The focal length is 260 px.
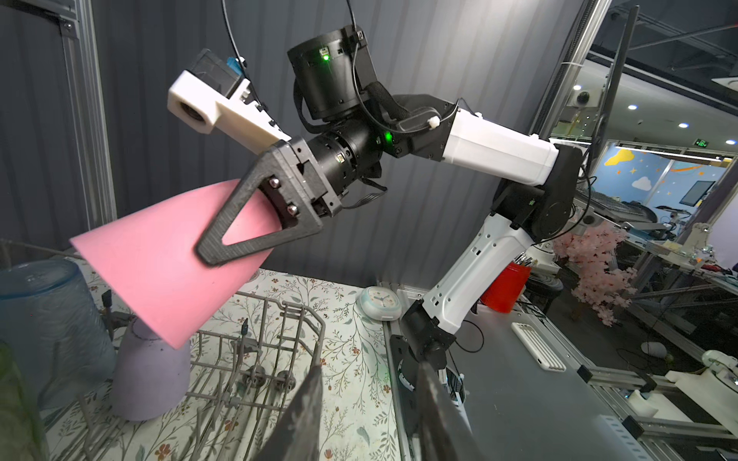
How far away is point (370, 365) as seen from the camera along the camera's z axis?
1.678 feet

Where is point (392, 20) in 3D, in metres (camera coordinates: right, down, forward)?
(0.048, -0.415, 0.546)

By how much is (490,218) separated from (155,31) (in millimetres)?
741

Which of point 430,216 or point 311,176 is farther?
point 430,216

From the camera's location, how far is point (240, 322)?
52.3 cm

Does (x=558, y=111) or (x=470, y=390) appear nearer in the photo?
(x=470, y=390)

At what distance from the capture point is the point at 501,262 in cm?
41.5

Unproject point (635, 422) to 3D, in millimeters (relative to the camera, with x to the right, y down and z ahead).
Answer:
(549, 369, 532)

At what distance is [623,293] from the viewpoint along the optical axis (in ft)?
8.079

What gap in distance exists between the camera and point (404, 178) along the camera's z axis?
67.5 centimetres

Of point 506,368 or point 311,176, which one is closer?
point 311,176

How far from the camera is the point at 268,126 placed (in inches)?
8.42

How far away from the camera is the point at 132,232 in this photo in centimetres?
14.7

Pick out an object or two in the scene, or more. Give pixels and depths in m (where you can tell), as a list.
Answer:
- lilac tumbler (152, 379): 0.292 m
- tall clear-blue tumbler (48, 319)

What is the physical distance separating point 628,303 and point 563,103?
9.361 ft

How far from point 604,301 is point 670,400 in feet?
7.897

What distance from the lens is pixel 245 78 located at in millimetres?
214

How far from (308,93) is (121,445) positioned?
449 mm
